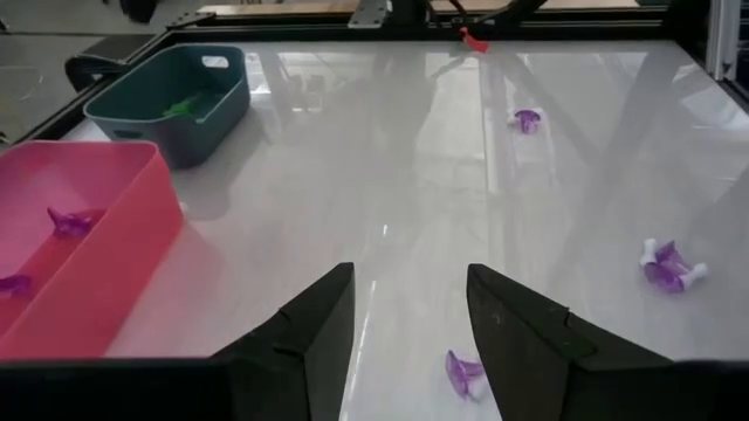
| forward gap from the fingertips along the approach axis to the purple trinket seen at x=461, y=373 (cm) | 7.3 |
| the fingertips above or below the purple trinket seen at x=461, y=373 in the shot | above |
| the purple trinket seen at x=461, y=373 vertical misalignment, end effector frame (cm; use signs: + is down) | +10.2 |
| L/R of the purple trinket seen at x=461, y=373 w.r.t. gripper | right |
